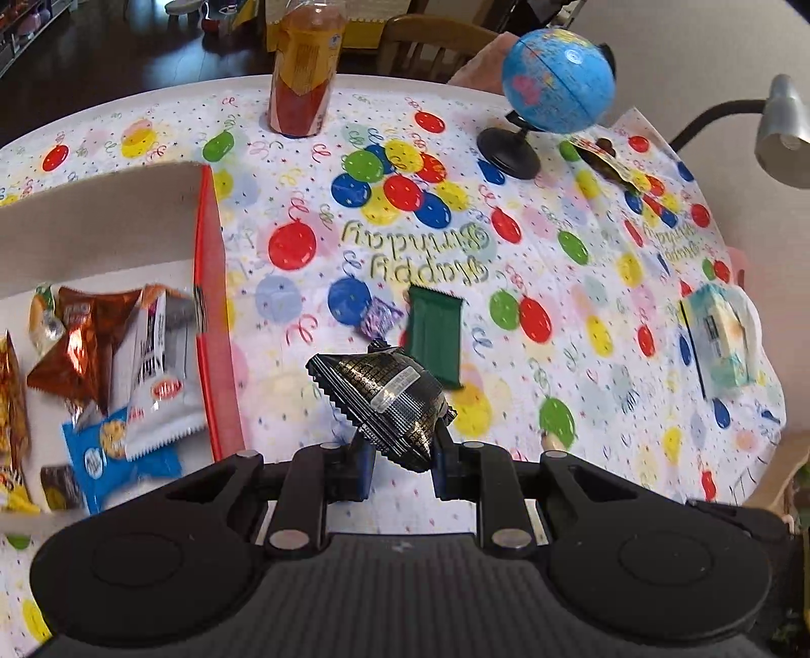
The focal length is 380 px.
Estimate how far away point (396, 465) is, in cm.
27.6
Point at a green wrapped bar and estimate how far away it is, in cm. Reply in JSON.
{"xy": [434, 332], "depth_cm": 31.7}
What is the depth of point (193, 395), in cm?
20.4
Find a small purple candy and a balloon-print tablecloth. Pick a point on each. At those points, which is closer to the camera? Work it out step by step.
Small purple candy: pixel (378, 318), depth ≈ 31.8 cm
Balloon-print tablecloth: pixel (557, 304), depth ≈ 38.5 cm
Comparison: 31.8 < 38.5
Answer: small purple candy
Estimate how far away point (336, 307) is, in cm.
31.1
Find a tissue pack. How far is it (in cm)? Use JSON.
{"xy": [719, 342], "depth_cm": 39.6}
